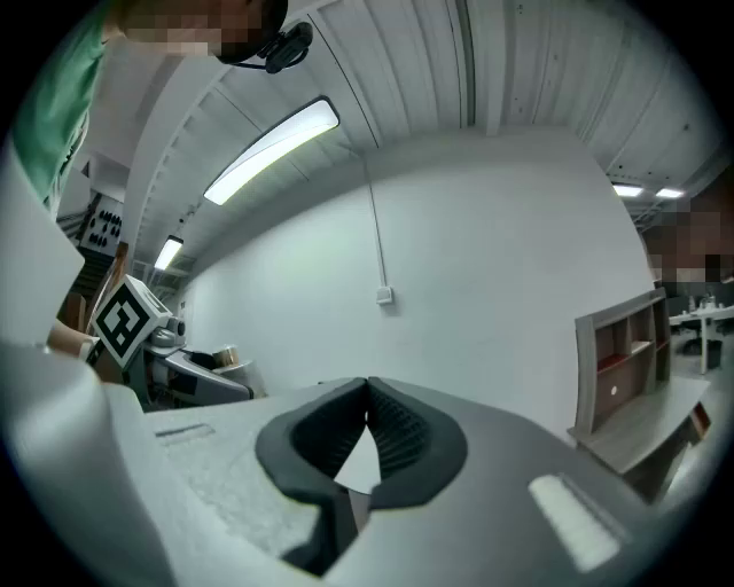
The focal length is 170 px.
the spot at pixel (486, 162) depth (millimetres) ... 874
range to the spot at pixel (359, 202) (millimetres) ... 1167
distance from camera to the spot at pixel (220, 195) (millimetres) ... 1032
camera-to-spot at pixel (340, 296) distance (millimetres) ... 1073
closer: the spot at pixel (406, 169) or the spot at pixel (251, 248) ... spot at pixel (406, 169)
the spot at pixel (281, 200) camera distance (millimetres) ... 1560
dist the spot at pixel (251, 248) to the spot at pixel (486, 162) (millimetres) ... 2189
